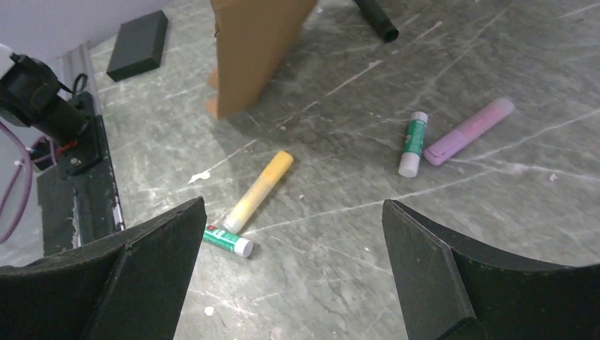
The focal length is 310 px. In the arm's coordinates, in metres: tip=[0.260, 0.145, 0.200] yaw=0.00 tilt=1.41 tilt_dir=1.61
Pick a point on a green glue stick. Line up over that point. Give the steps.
Green glue stick: at (411, 155)
Where the gripper would land: (344, 282)
Error right in the image ≈ 0.085 m
Error up in the image ≈ 0.128 m
Image right, in the arm's axes = (cos(yaw), sin(yaw)) = (cos(0.00), sin(0.00)) = (1.000, 0.000)
Image up, in the arm's axes = (-sin(yaw), cos(yaw)) = (0.000, 1.000)
Move = error right × image right + error up × image up = 0.085 × (1.000, 0.000) + 0.128 × (0.000, 1.000) = (0.085, 0.128) m
Goal = tip + move = (0.260, 0.145) + (0.085, 0.128) = (0.345, 0.273) m
Length of the move = √(0.085² + 0.128²) = 0.154 m
Already lined up (within 0.02 m)? 0.154 ≥ 0.02, so no
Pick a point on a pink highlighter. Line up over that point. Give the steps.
Pink highlighter: at (497, 111)
Where the gripper would land: (344, 282)
Error right in the image ≈ 0.189 m
Error up in the image ≈ 0.176 m
Image right, in the arm's axes = (cos(yaw), sin(yaw)) = (cos(0.00), sin(0.00)) = (1.000, 0.000)
Image up, in the arm's axes = (-sin(yaw), cos(yaw)) = (0.000, 1.000)
Move = error right × image right + error up × image up = 0.189 × (1.000, 0.000) + 0.176 × (0.000, 1.000) = (0.189, 0.176) m
Goal = tip + move = (0.260, 0.145) + (0.189, 0.176) = (0.449, 0.321) m
Length of the move = √(0.189² + 0.176²) = 0.258 m
Already lined up (within 0.02 m)? 0.258 ≥ 0.02, so no
